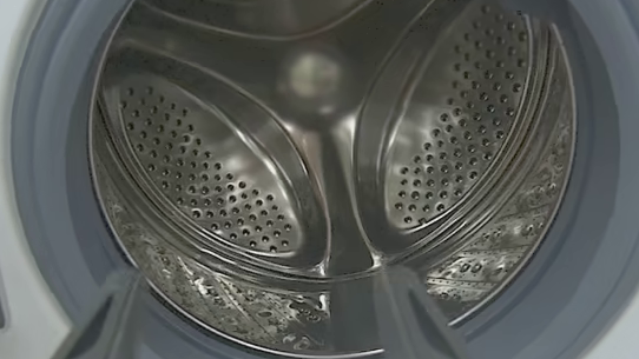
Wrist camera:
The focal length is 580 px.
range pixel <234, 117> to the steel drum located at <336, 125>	118 mm
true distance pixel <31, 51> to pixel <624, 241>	315 mm
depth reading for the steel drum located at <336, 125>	686 mm
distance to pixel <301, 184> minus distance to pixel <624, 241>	390 mm
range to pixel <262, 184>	708 mm
